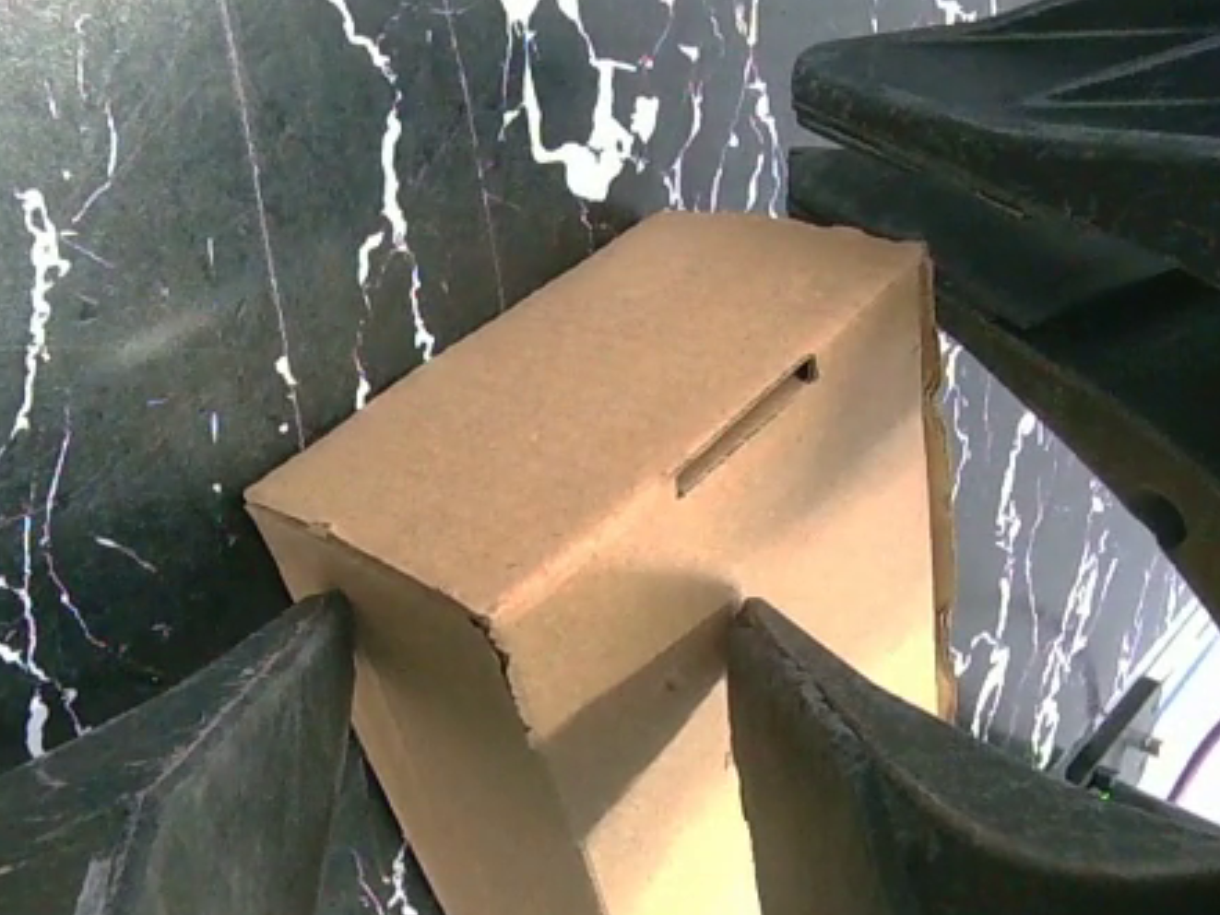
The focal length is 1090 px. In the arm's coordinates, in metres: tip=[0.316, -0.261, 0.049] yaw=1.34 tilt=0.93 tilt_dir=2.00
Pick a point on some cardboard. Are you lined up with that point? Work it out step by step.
Cardboard: pixel (692, 432)
Spot straight below the gripper: (533, 620)
Offset right in the picture ≈ 0.009 m
Offset up in the picture ≈ 0.029 m
Picture right, in the arm's axes = (cos(yaw), sin(yaw)) = (cos(1.34), sin(1.34)) = (0.229, 0.973)
Picture up, in the arm's axes = (-sin(yaw), cos(yaw)) = (-0.973, 0.229)
Move = offset right × picture right + offset up × picture up = 0.009 × (0.229, 0.973) + 0.029 × (-0.973, 0.229) = (-0.026, 0.015) m
New position = tip + move = (0.316, -0.261) + (-0.026, 0.015) = (0.290, -0.246) m
Length of the move = √((-0.026)² + 0.015²) = 0.030 m
Lined up (within 0.02 m)? 0.030 ≥ 0.02, so no
